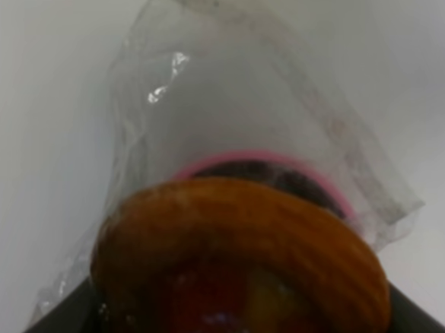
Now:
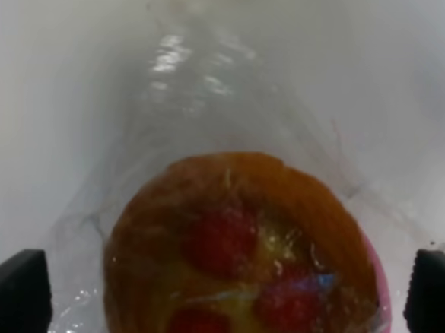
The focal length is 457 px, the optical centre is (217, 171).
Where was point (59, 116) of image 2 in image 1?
[85, 66]
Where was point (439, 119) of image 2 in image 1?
[429, 136]
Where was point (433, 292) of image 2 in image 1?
on the gripper
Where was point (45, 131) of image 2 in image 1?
[69, 78]
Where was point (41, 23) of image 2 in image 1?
out of view
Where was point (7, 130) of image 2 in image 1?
[33, 69]
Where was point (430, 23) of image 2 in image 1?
[437, 48]
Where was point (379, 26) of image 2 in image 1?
[392, 41]
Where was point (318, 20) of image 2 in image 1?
[339, 25]
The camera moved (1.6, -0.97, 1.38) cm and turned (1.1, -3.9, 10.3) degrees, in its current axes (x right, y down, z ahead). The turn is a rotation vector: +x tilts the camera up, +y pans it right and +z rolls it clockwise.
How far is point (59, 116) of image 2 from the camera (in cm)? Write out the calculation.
Same point in image 1: (85, 66)
Lens distortion: small
Without the rotation = (85, 66) rotated by (-1.1, 3.9, -10.3) degrees = (103, 99)
Shift in x = 103 - 59 = 44 px
Pixels from centre = 103 - 217 = -114 px
Depth = (focal length × move right - pixels from centre × move ahead) / shift = (457 × 1.6 - (-114) × 1.38) / 44 = (731.2 - (-157.32)) / 44 = 888.52 / 44 = 20.2 cm
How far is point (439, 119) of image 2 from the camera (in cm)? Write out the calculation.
Same point in image 1: (429, 136)
Lens distortion: small
Without the rotation = (429, 136) rotated by (-1.1, 3.9, -10.3) degrees = (458, 102)
Shift in x = 458 - 439 = 19 px
Pixels from centre = 458 - 217 = 241 px
Depth = (focal length × move right - pixels from centre × move ahead) / shift = (457 × 1.6 - 241 × 1.38) / 19 = (731.2 - 332.58) / 19 = 398.62 / 19 = 21.0 cm
